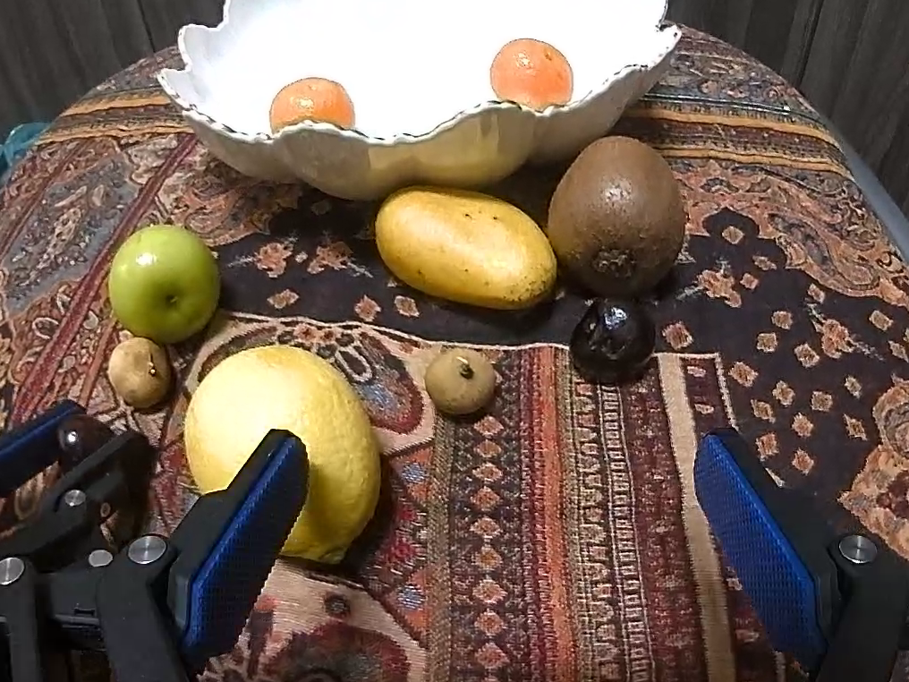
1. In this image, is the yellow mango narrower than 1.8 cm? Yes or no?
no
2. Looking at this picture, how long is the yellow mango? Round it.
around 7 cm
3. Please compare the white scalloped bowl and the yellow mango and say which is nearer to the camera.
the yellow mango
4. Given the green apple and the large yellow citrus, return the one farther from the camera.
the green apple
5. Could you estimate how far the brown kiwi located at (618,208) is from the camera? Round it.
around 19 cm
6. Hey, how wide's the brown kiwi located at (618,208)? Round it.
around 5 cm
